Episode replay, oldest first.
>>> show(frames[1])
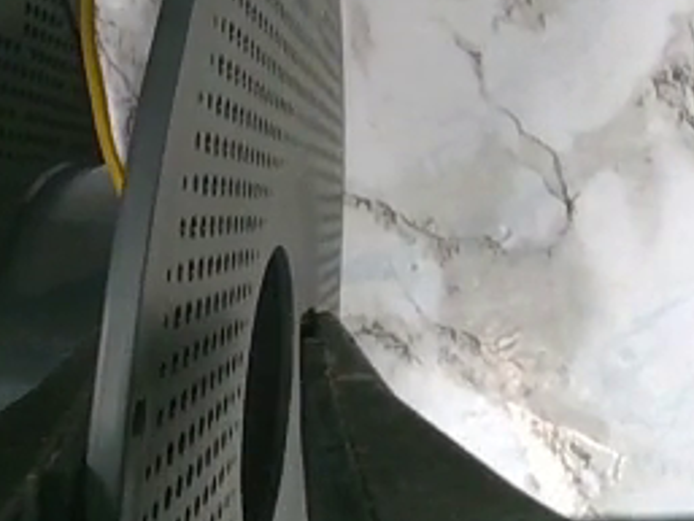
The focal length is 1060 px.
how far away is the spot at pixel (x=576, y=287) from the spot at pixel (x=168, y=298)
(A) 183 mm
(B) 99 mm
A
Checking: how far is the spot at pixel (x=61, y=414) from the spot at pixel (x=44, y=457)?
12 mm
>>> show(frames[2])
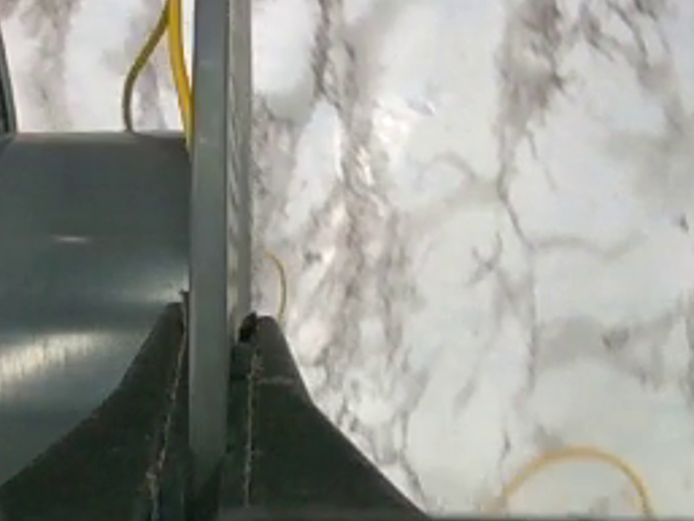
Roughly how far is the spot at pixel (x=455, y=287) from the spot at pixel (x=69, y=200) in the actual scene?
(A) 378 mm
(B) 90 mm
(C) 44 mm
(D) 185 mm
A
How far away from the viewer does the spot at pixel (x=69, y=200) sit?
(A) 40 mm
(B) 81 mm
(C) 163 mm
C
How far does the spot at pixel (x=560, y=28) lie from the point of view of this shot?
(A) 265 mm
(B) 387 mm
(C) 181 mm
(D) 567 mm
D
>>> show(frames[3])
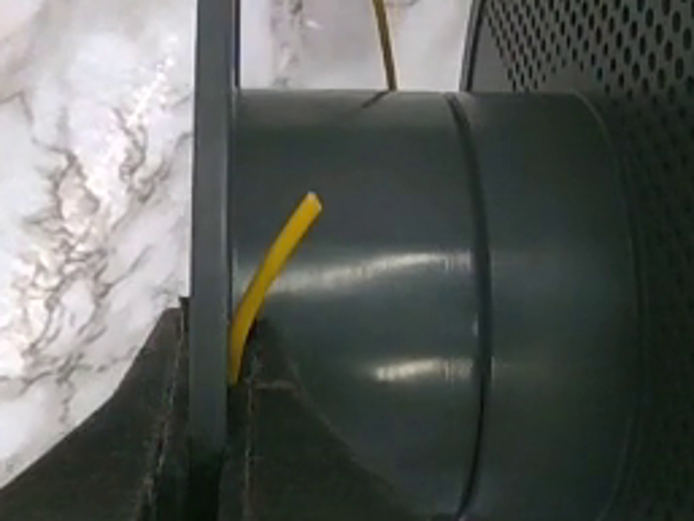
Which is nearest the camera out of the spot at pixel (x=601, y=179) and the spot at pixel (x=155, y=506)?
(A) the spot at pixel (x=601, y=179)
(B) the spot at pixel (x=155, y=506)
B
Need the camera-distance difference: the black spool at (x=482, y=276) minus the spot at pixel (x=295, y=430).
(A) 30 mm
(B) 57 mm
B
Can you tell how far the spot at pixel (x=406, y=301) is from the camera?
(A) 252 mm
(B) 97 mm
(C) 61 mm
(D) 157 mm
D
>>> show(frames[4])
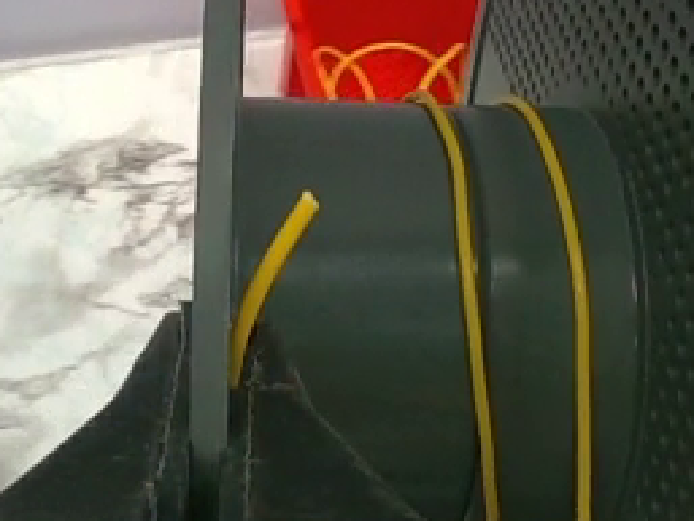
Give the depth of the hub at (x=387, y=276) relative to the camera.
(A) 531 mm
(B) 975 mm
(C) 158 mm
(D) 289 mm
C
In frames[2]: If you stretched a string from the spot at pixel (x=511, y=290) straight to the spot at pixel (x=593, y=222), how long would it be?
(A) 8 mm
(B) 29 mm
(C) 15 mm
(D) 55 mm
D
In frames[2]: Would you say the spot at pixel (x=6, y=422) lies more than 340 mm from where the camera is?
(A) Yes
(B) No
B
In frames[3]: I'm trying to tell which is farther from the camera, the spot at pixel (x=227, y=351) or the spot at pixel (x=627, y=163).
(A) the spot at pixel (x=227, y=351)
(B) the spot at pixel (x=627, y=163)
B
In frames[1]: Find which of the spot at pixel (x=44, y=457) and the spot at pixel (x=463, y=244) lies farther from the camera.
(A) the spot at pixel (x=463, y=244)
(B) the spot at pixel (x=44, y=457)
A
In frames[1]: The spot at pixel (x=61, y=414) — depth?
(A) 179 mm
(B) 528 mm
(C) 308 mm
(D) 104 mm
D
